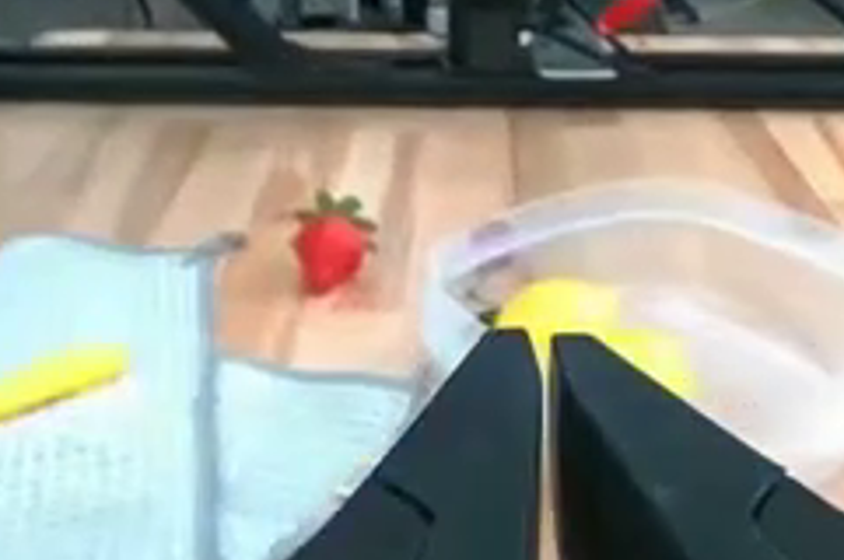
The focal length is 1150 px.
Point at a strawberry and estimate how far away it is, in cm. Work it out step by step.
Location: (330, 225)
Edge pixels: (322, 193), (344, 282)
Size in the image = sqrt((344 - 322)^2 + (282 - 193)^2) = 92 px
Physical size: about 4.2 cm
Depth = focal length * physical size / size in the image = 1150 * 4.2 / 92 = 52.5 cm
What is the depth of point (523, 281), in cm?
46.3
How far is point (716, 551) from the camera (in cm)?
6.5
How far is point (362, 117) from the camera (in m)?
0.742
